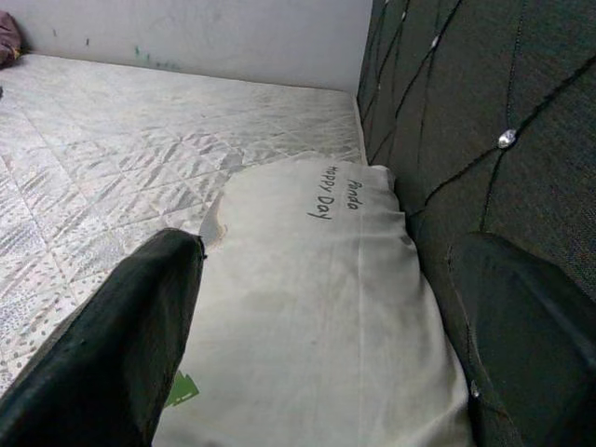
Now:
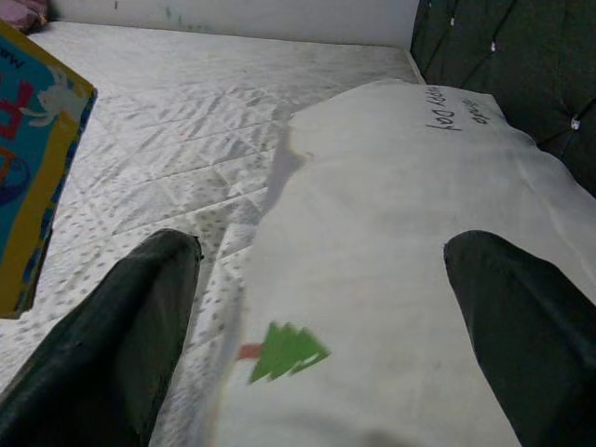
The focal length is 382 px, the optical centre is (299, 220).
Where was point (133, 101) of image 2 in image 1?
[97, 148]
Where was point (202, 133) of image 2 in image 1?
[156, 183]
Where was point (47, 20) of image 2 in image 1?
[21, 53]
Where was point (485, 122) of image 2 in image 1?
[357, 207]
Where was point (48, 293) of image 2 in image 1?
[14, 335]
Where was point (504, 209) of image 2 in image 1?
[331, 292]
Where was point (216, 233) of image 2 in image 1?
hidden
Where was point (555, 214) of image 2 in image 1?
[365, 296]
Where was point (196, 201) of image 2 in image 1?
hidden
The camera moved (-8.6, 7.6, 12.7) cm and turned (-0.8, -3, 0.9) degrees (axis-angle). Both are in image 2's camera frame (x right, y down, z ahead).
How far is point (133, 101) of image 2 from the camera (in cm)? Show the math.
Match in image 1: (97, 148)
Lens distortion: small
Corrected for the turn = (97, 148) rotated by (0.8, 3, -0.9) degrees = (120, 147)
Parallax in y = 147 - 101 = 46 px
Pixels from centre = 147 - 220 = -73 px
Depth = (focal length * move down - pixels from centre * move ahead) / parallax = (382 * 7.6 - (-73) * 12.7) / 46 = (2903.2 - (-927.1)) / 46 = 3830.3 / 46 = 83.3 cm
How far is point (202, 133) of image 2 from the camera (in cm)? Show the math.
Match in image 1: (156, 183)
Lens distortion: small
Corrected for the turn = (156, 183) rotated by (0.8, 3, -0.9) degrees = (178, 180)
Parallax in y = 180 - 133 = 47 px
Pixels from centre = 180 - 220 = -40 px
Depth = (focal length * move down - pixels from centre * move ahead) / parallax = (382 * 7.6 - (-40) * 12.7) / 47 = (2903.2 - (-508)) / 47 = 3411.2 / 47 = 72.6 cm
